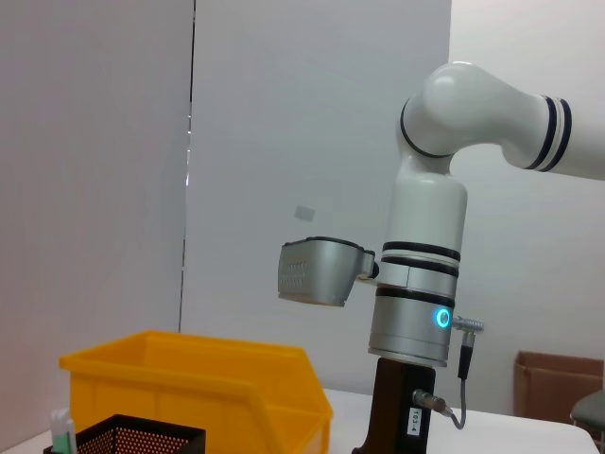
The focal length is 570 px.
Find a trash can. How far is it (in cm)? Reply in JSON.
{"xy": [188, 377], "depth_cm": 46.9}
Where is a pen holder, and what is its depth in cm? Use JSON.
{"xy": [131, 436], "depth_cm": 40.0}
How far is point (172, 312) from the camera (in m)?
0.92
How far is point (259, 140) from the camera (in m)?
0.91
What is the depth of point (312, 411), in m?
0.57
